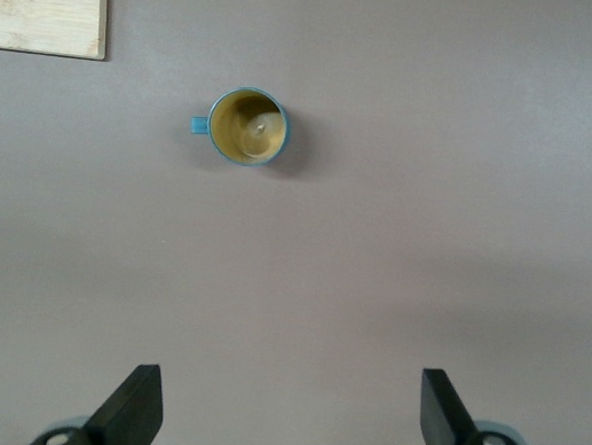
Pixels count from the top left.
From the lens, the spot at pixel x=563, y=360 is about 58.3 centimetres away.
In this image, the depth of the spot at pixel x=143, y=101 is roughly 56.4 centimetres.
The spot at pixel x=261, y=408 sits 63.1 centimetres from the camera.
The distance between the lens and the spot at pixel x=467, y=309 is 58.1 centimetres.
